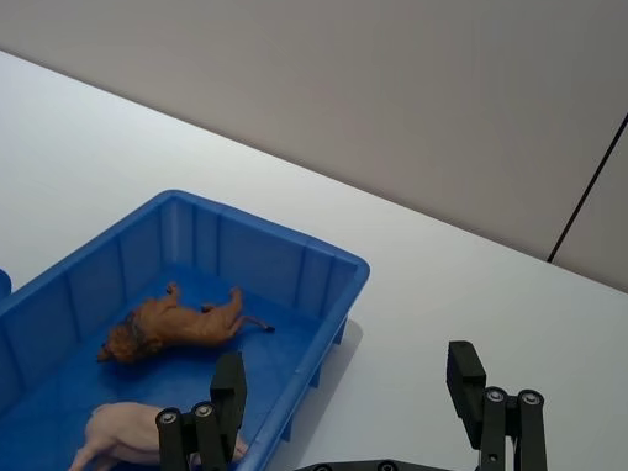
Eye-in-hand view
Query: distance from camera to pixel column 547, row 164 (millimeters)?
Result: 484mm
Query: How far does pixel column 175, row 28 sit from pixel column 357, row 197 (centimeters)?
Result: 31.0cm
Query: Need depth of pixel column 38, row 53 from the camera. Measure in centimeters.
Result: 72.9cm
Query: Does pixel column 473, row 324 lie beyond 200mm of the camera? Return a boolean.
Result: true
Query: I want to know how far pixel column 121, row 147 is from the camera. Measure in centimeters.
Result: 57.9cm
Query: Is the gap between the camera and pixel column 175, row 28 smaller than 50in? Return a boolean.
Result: true
